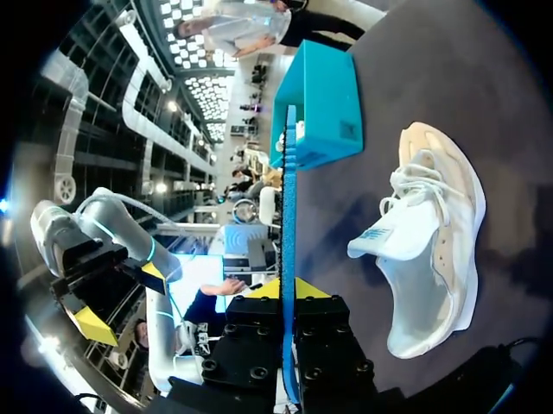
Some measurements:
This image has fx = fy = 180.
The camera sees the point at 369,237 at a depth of 5.0 inches.
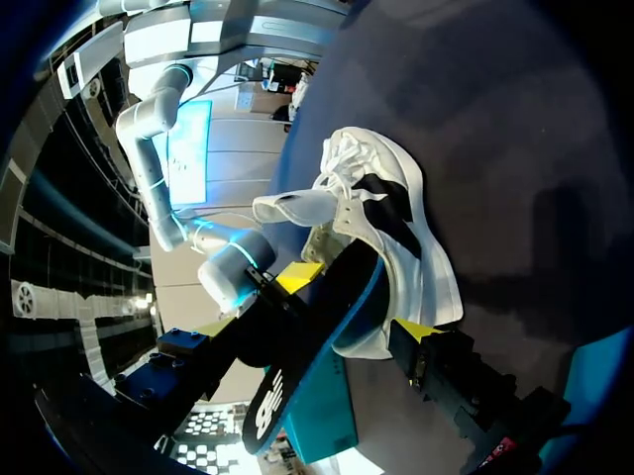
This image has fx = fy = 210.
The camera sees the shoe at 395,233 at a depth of 6.5 inches.
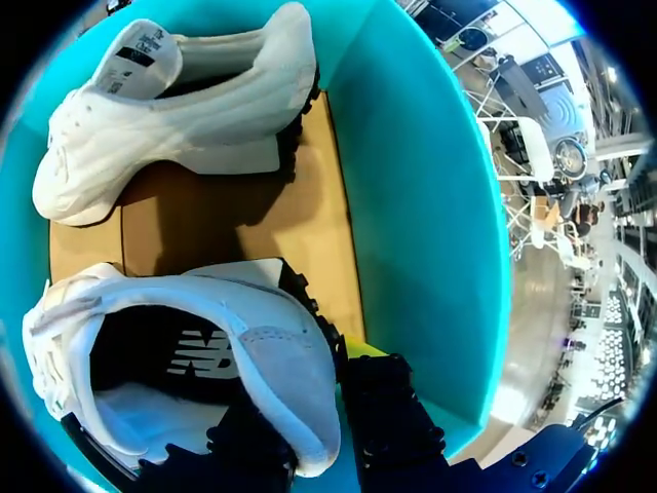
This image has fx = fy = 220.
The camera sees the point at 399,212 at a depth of 5.0 inches.
